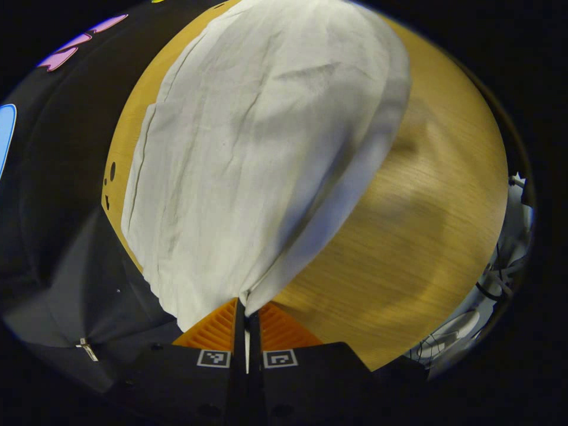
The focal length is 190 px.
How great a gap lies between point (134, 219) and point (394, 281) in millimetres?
323

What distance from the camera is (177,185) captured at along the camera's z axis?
0.544 feet

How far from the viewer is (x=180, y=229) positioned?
170 millimetres

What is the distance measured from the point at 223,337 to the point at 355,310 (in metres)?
0.087

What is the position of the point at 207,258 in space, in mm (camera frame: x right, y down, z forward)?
(-66, 46, 152)

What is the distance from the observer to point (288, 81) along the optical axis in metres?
0.109

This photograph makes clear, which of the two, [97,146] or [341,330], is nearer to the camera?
[341,330]

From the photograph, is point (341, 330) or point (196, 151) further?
point (196, 151)

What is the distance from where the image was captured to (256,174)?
12.5 centimetres

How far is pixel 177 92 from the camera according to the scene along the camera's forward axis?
0.165 meters

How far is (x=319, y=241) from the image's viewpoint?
0.110 metres

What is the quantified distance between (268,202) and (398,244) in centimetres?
8.8

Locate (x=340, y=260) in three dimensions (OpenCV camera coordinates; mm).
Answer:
(37, 33, 114)

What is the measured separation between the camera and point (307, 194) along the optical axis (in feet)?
0.363

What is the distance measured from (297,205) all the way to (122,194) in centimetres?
39.6

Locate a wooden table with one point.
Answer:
(420,236)

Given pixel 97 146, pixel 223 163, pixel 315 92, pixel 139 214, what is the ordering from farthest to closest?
pixel 97 146, pixel 139 214, pixel 223 163, pixel 315 92

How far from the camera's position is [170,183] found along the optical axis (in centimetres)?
17.1
